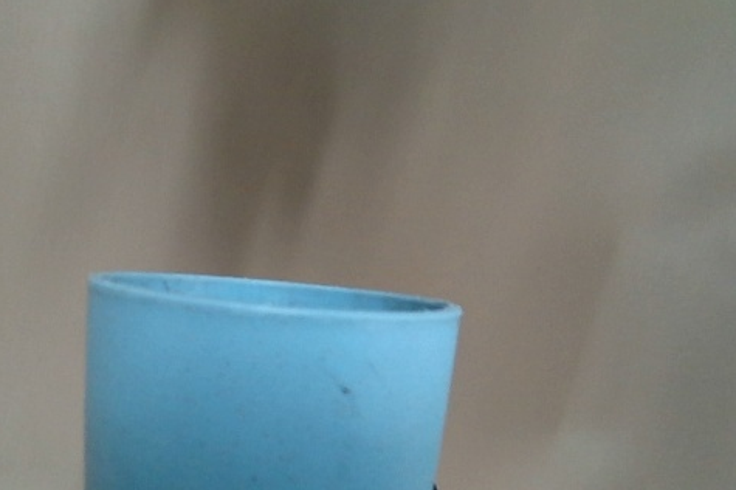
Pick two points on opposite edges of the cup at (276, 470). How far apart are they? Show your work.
True size ≈ 7.7 cm
Edges: (86, 467), (434, 474)
Size in pixels = sqrt((434 - 86)^2 + (474 - 467)^2) = 348 px
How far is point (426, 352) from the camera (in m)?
0.121
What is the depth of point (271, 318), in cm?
10.8
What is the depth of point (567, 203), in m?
0.490
